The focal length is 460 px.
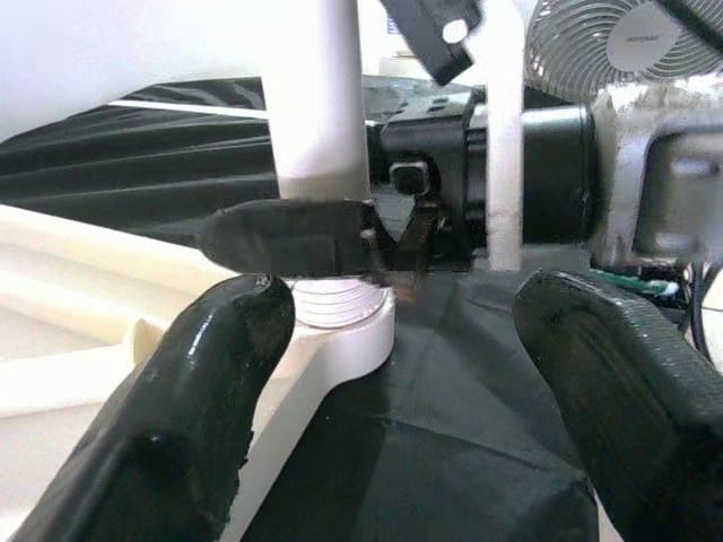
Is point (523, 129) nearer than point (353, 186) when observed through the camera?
Yes

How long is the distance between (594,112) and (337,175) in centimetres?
8.7

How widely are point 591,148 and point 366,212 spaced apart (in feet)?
0.215

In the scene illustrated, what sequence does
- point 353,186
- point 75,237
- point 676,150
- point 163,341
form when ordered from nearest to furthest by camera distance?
point 163,341
point 676,150
point 353,186
point 75,237

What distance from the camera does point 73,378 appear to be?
0.198 m

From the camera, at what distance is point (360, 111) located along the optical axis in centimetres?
17.0

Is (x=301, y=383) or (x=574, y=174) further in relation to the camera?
(x=301, y=383)

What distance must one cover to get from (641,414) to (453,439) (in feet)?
0.491

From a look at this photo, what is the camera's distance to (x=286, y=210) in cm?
13.4

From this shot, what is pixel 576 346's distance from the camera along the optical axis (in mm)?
77

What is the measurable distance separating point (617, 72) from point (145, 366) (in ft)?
1.692

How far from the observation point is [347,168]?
173 millimetres

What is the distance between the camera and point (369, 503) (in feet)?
0.597

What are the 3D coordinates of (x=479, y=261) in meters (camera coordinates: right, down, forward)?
(0.039, -0.004, 0.154)

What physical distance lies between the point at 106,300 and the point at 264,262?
0.151 meters

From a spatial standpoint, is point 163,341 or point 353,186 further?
point 353,186

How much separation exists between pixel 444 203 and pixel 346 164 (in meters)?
0.046

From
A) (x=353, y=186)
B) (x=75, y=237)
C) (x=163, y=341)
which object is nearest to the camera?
(x=163, y=341)

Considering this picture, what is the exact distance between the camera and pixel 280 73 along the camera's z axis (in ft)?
0.531

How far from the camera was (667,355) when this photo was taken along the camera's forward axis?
0.206ft

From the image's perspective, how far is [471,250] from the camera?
0.149m

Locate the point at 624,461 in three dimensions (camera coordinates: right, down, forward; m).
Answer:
(0.038, 0.027, 0.066)

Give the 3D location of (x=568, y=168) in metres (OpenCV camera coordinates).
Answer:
(0.058, -0.029, 0.130)
